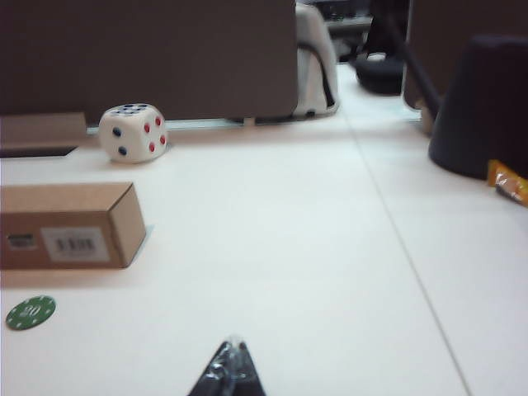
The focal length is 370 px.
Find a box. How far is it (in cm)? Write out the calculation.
Location: (58, 226)
Endpoints: (72, 184), (73, 267)
Size in the image = √((73 - 72)² + (267 - 184)²) = 83 px
True size ≈ 8.6 cm
Depth = focal length × true size / size in the image = 370 × 8.6 / 83 = 38.3 cm
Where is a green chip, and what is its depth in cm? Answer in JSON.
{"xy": [35, 309], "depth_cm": 32.8}
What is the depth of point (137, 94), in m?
0.74
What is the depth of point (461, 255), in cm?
36.8
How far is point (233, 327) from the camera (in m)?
0.30
